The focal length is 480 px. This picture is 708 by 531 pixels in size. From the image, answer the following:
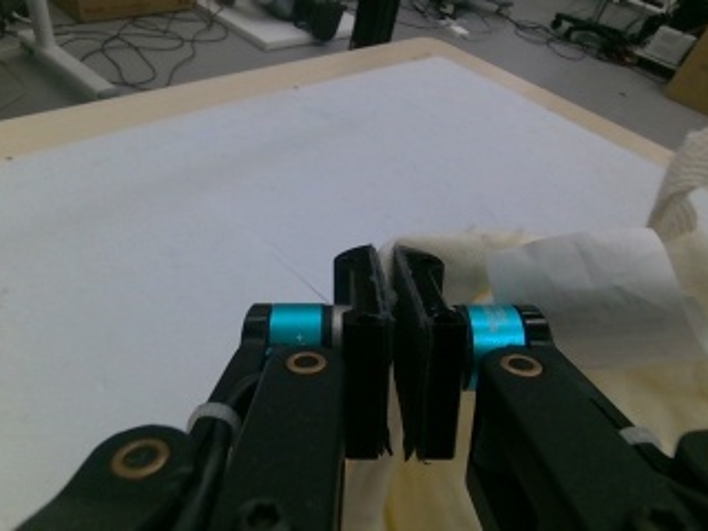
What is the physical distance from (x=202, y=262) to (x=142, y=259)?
26 mm

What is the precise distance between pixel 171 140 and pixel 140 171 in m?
0.036

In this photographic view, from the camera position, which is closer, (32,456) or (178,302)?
(32,456)

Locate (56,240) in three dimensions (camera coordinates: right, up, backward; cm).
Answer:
(-13.5, 1.2, -21.2)

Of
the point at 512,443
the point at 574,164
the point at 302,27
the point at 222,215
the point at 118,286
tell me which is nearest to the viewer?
the point at 512,443

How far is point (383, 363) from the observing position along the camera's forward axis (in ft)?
0.266

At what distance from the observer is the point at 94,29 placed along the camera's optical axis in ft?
6.097

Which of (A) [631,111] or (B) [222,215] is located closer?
(B) [222,215]

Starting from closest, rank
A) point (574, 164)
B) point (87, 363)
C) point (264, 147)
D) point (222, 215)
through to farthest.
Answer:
point (87, 363) < point (222, 215) < point (264, 147) < point (574, 164)

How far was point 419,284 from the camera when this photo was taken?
9.2 centimetres

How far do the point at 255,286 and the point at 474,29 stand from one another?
10.037 feet

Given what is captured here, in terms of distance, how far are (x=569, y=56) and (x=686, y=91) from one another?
0.638 metres

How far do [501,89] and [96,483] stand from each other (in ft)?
1.543

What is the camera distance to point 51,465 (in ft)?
0.478

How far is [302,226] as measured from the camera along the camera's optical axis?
252 millimetres

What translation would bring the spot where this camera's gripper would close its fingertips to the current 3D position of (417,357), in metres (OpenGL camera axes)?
(0.005, -0.008, 0.030)

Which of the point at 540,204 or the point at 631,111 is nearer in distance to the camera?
the point at 540,204

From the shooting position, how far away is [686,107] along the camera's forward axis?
2.556m

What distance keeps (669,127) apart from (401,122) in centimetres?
248.8

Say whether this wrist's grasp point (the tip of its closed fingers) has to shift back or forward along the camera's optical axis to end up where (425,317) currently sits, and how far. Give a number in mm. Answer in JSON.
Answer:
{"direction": "back", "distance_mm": 32}

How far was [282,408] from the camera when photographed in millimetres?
61

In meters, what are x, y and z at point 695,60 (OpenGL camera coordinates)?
(1.719, 1.032, -2.465)

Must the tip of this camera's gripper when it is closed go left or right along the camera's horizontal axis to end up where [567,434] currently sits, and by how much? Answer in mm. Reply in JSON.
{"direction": "right", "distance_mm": 20}

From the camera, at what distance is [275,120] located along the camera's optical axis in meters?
0.327

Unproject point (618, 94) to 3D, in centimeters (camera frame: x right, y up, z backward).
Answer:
(135.8, 88.3, -250.7)

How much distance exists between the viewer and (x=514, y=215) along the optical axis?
0.984ft

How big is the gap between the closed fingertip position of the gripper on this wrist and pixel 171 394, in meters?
0.099
